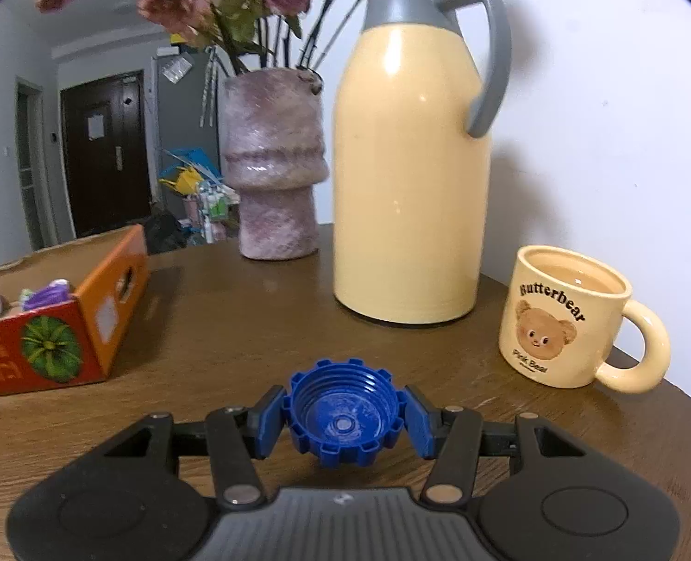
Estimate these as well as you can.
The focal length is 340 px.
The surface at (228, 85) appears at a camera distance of 35.5 cm.
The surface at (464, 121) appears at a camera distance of 22.4 cm.
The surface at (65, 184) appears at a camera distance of 319.2 cm.
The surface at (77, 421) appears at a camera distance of 16.9 cm.
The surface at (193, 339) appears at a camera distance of 26.8 cm.
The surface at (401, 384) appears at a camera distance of 22.0 cm.
